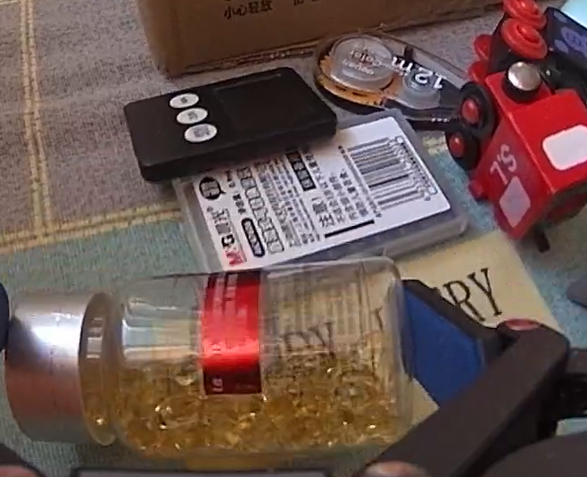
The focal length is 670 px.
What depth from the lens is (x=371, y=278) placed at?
5.20 inches

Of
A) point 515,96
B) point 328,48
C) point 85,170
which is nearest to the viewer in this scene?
point 515,96

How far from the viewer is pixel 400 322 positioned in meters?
0.127

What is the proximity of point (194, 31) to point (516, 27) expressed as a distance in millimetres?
122

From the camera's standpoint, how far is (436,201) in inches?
8.55

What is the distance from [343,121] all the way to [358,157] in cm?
2.3

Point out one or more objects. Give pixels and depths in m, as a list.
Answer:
- red toy train (529,145): 0.182 m
- correction tape (386,70): 0.251 m
- black remote (227,122): 0.226 m
- flat plastic case (323,200): 0.216 m

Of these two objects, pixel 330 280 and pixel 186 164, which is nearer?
pixel 330 280

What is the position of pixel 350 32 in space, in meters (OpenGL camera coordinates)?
(0.025, 0.086, -0.271)

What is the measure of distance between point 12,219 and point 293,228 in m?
0.098

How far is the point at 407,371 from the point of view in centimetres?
12.7

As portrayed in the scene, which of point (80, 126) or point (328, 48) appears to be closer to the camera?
point (80, 126)

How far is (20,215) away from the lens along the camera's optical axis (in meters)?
0.221

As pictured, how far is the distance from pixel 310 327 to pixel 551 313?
0.114 m

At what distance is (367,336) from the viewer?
0.124m

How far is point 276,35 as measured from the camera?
0.259m

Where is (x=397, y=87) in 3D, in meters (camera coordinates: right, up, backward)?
(0.041, 0.058, -0.254)

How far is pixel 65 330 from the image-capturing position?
0.125 meters
